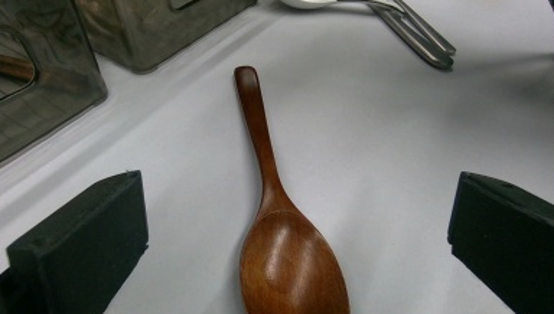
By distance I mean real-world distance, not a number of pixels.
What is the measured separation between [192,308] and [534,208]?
0.119 metres

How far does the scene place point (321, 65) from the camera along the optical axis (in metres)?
0.241

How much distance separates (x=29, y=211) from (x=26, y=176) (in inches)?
0.88

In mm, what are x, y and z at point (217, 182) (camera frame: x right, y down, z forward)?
(-32, 13, 166)

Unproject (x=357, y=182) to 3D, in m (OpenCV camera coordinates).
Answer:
(0.044, 0.014, 0.175)

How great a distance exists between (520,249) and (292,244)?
0.273ft

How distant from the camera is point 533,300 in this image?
2.53 inches

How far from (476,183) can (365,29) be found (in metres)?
0.241

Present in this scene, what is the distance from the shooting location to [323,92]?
0.725 feet

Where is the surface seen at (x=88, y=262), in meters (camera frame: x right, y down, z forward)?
(-0.038, 0.021, 0.061)

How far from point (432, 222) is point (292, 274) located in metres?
0.084

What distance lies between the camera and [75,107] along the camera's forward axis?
0.592ft

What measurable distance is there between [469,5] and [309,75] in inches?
9.15

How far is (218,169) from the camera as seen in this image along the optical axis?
0.171m

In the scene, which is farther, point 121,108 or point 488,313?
point 121,108

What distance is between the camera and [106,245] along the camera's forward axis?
2.63 inches

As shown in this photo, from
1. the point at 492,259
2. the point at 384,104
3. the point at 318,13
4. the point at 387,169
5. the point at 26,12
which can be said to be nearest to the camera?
the point at 492,259

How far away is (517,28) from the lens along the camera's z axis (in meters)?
0.311

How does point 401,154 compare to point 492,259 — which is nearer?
point 492,259

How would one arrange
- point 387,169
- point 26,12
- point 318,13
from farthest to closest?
point 318,13 > point 387,169 > point 26,12

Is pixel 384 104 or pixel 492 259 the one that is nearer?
pixel 492 259

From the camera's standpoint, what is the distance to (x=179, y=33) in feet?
0.736

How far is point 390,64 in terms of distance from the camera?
0.825 feet
